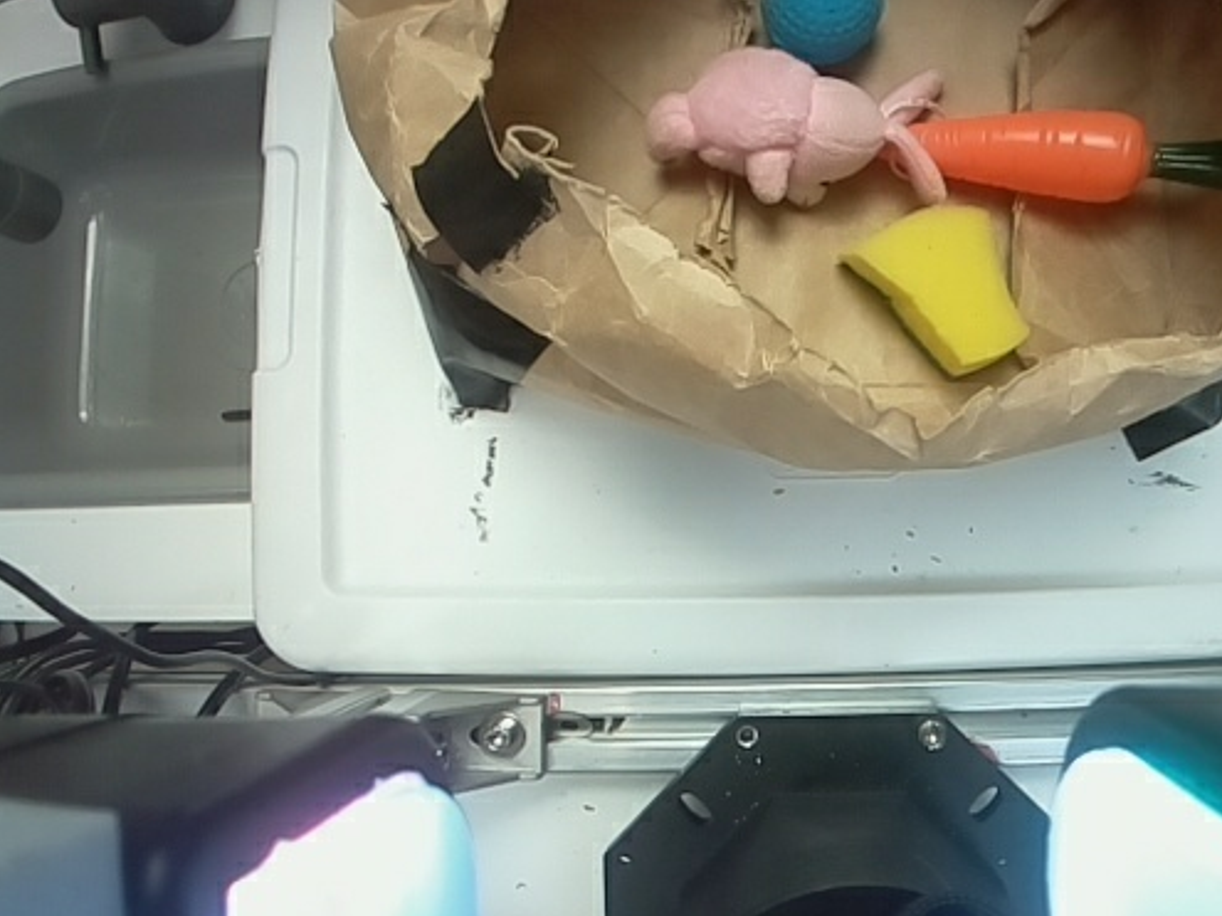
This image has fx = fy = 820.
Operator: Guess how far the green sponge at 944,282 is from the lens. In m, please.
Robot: That's 0.263 m.
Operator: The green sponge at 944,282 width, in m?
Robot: Something like 0.057 m.
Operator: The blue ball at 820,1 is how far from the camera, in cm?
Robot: Estimated at 26.1 cm.
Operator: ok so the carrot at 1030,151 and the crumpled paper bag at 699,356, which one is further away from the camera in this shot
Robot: The carrot, I'd say.
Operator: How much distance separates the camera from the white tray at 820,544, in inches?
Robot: It's roughly 11.1 in from the lens.
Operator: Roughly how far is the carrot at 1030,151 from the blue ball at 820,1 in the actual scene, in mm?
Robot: 85 mm or so.
